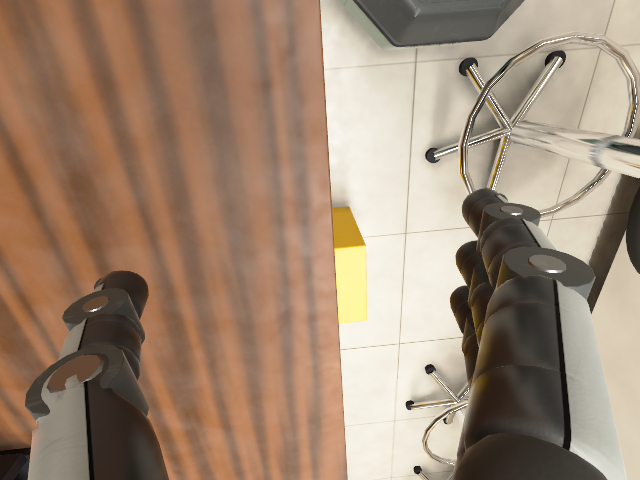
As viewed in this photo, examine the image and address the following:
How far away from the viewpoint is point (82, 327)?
0.096 meters

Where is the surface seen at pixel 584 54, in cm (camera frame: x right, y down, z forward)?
(78.1, -54.8, 92.3)

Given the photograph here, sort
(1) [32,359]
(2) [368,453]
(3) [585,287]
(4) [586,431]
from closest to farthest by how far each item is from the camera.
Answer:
(4) [586,431], (3) [585,287], (1) [32,359], (2) [368,453]

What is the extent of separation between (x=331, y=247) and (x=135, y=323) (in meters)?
0.223

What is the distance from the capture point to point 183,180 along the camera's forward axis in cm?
27.7

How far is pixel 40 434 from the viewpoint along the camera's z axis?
6.7 centimetres

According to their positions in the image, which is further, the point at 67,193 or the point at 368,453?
the point at 368,453

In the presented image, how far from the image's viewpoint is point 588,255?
1.251m

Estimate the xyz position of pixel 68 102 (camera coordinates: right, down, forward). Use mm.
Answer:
(-196, -107, 244)

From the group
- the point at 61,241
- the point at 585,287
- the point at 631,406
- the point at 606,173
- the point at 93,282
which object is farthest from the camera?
the point at 631,406

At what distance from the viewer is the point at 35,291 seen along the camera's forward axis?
12.48 inches

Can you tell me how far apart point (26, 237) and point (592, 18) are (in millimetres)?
1352

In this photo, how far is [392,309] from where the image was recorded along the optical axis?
4.298 ft

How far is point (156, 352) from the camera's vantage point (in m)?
0.364

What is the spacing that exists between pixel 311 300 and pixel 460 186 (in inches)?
36.44

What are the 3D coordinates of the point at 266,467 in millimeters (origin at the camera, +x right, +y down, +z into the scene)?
(-82, 351, 482)

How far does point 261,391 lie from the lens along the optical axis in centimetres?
40.5

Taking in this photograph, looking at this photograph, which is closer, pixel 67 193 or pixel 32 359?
pixel 67 193

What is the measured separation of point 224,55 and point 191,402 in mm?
400

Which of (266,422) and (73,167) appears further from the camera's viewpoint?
(266,422)

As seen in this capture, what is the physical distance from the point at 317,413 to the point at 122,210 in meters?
0.352

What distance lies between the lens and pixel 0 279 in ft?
1.012

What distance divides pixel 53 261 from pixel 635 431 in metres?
1.708
